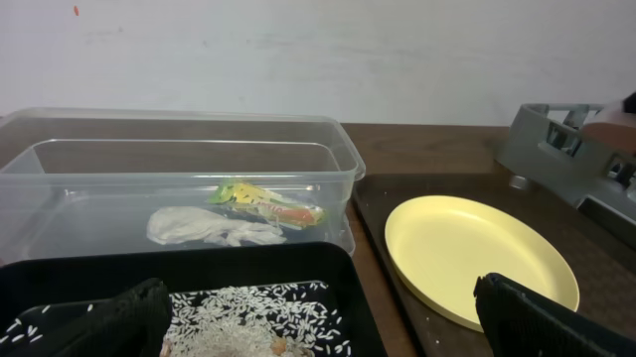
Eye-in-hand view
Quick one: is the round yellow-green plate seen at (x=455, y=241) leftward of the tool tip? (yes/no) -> No.
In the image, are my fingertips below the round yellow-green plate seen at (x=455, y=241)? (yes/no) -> Yes.
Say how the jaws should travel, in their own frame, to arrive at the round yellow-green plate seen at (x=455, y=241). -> Right: 15.2 centimetres, then down: 15.0 centimetres, then forward: 22.3 centimetres.
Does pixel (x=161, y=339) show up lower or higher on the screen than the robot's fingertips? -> Lower.
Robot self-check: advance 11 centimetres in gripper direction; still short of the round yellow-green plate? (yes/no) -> Yes.
